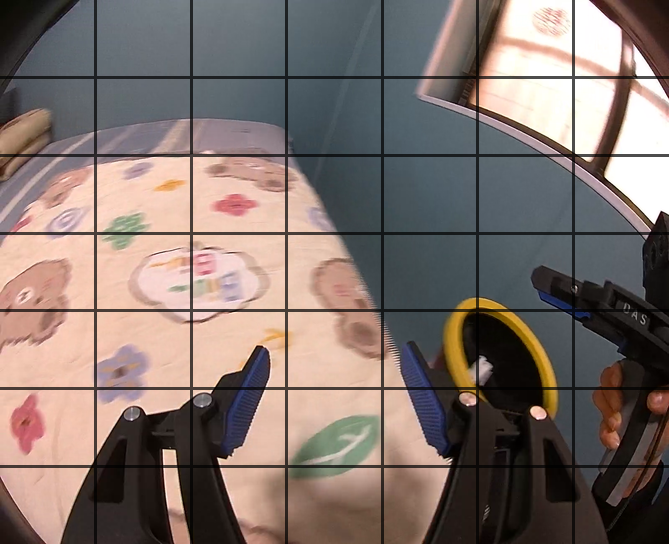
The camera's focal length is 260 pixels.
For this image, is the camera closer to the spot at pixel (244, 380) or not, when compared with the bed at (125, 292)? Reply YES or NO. YES.
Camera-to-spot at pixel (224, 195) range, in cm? 46.7
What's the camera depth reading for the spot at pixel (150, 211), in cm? 38.4
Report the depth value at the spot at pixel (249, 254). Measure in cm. 37.6
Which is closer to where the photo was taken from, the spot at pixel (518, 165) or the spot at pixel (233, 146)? spot at pixel (518, 165)
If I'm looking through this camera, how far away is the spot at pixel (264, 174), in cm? 56.6
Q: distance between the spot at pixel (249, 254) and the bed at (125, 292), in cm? 20.0
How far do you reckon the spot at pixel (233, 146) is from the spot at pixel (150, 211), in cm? 60.5
